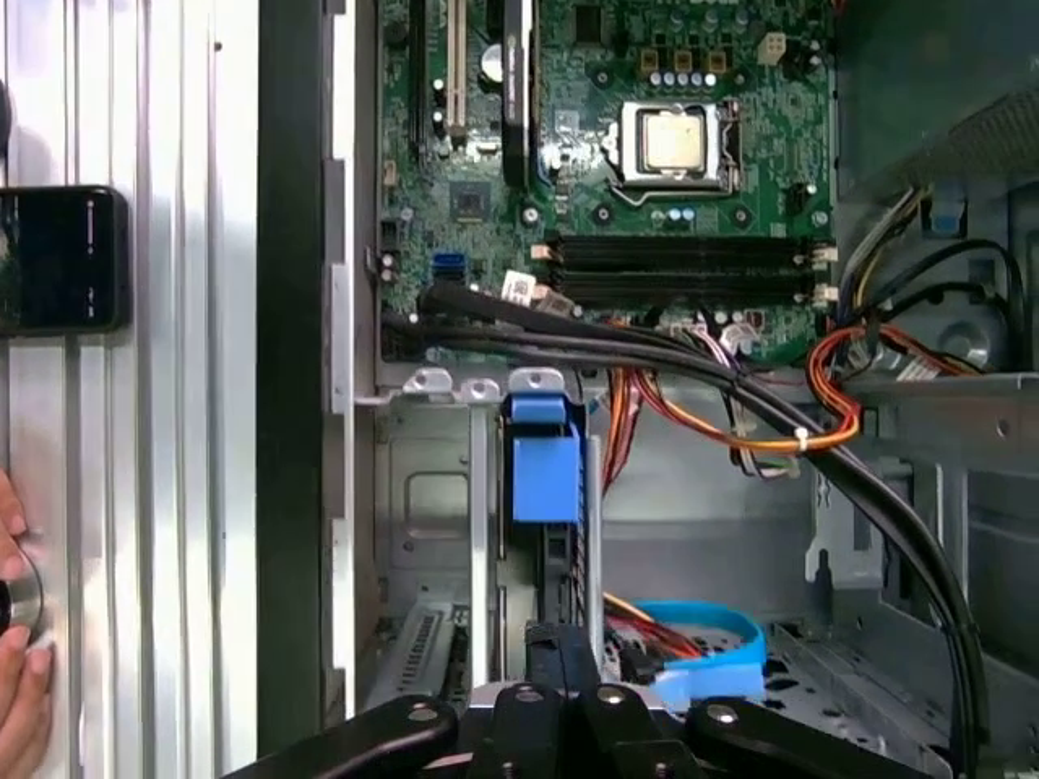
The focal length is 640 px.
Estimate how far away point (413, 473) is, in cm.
35.5
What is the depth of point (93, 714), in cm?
35.5
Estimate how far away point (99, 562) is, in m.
0.357
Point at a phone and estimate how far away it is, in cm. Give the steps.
Location: (65, 260)
Edge pixels: (66, 185), (66, 333)
Size in the image = 333 − 185 = 148 px
Actual size ≈ 8.0 cm
Depth = focal length × actual size ÷ size in the image = 640 × 8.0 ÷ 148 = 34.6 cm
